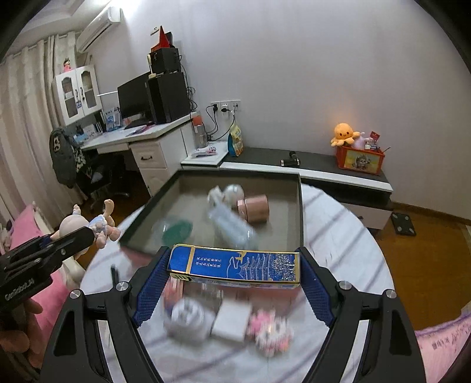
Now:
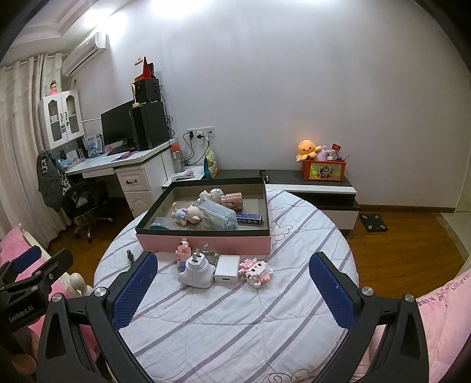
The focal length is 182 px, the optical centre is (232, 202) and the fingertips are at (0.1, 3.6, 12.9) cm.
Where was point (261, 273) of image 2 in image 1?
[277, 339]
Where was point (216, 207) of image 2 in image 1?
[228, 219]
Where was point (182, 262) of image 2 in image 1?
[168, 305]
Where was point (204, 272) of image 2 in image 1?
[195, 330]
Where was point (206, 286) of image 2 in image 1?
[199, 342]
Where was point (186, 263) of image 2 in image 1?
[173, 314]
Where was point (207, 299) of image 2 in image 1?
[199, 356]
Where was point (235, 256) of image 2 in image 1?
[245, 303]
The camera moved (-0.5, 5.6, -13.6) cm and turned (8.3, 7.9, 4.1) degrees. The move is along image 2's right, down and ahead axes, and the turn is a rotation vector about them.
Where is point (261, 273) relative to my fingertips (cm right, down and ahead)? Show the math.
In image 1: (277, 339)
Lens distortion: too large to triangulate
Depth: about 27.2 cm
Right of the camera: about 4.7 cm
Down from the camera: about 11.3 cm
Offset = (right, down, depth) - fingertips = (4.7, 11.3, 27.2) - (0.1, 3.6, 12.9) = (4.6, 7.7, 14.3) cm
Between the fingers? no
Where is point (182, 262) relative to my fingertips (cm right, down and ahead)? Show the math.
In image 1: (168, 305)
Lens distortion: too large to triangulate
Depth: about 29.1 cm
Right of the camera: about -8.6 cm
Down from the camera: about 10.2 cm
Offset = (right, down, depth) - fingertips = (-8.6, 10.2, 29.1) - (0.1, 3.6, 12.9) = (-8.7, 6.6, 16.2) cm
Between the fingers? no
